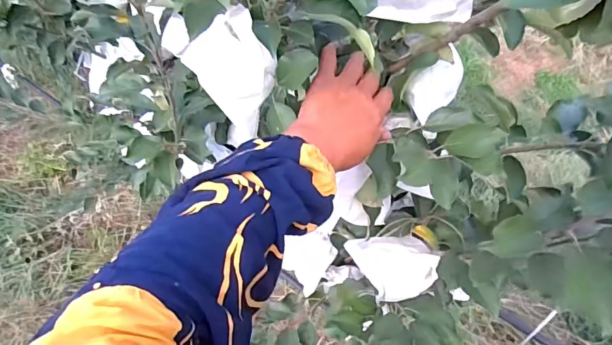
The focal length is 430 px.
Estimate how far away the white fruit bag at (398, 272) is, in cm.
67.1
